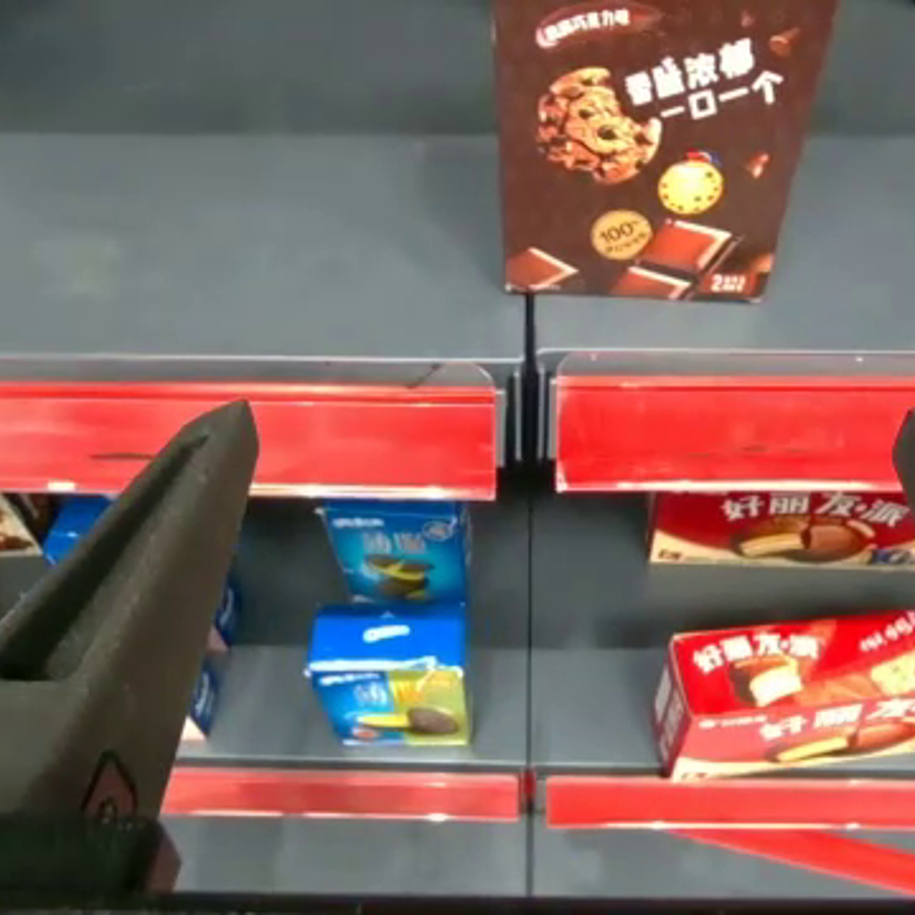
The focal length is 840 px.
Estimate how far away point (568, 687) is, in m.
0.613
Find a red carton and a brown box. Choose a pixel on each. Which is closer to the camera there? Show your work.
Red carton: at (822, 690), depth ≈ 50.3 cm
Brown box: at (654, 90), depth ≈ 24.7 cm
Depths: 24.7 < 50.3
Closer: brown box
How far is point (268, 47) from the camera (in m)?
0.416
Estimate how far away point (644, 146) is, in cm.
26.1
